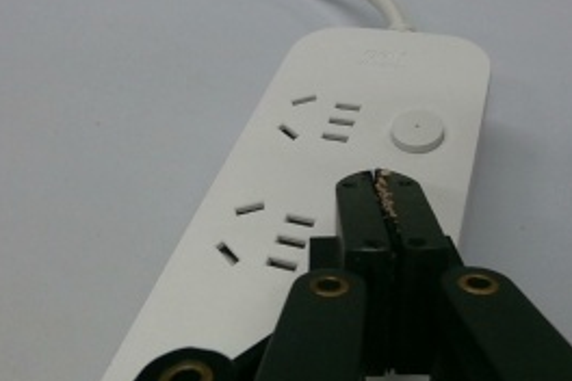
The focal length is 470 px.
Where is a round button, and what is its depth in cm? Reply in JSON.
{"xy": [419, 130], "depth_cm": 12.8}
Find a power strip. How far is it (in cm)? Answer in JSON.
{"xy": [308, 174], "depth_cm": 12.6}
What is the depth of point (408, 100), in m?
0.138
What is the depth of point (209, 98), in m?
0.200
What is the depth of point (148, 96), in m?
0.207
